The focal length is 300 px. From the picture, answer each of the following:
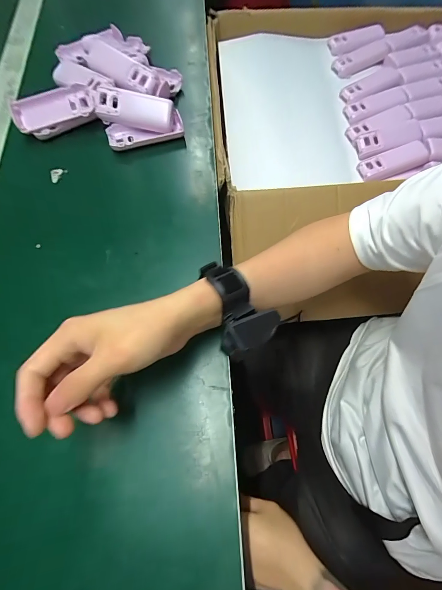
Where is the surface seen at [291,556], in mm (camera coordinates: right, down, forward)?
(75, 278, 289)

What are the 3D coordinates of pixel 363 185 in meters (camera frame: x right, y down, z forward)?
(0.207, -0.155, 0.429)

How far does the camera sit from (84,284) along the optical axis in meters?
0.583

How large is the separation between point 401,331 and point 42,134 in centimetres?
54.5

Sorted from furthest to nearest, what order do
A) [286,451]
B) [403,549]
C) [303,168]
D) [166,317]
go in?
[303,168] > [286,451] > [403,549] > [166,317]

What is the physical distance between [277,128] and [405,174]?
1.492 ft

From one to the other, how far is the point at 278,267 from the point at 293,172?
0.751m

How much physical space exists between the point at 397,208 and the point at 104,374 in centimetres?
30.7

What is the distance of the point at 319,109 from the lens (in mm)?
790

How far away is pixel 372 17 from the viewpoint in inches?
24.22

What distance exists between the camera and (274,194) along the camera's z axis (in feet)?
1.413

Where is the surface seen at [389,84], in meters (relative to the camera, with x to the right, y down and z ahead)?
(0.298, -0.366, 0.535)

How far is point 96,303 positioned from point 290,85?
65.0cm

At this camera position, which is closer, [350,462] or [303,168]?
[350,462]

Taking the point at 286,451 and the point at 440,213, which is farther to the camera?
the point at 286,451

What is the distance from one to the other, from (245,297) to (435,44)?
0.671 metres

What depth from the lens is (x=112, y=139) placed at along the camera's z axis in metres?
0.470

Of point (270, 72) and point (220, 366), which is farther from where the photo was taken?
point (270, 72)

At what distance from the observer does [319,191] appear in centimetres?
43.2

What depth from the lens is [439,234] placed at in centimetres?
26.2

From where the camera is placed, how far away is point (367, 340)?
0.425 meters

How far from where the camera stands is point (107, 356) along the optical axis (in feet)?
0.755

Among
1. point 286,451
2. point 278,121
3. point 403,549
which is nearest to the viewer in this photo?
point 403,549
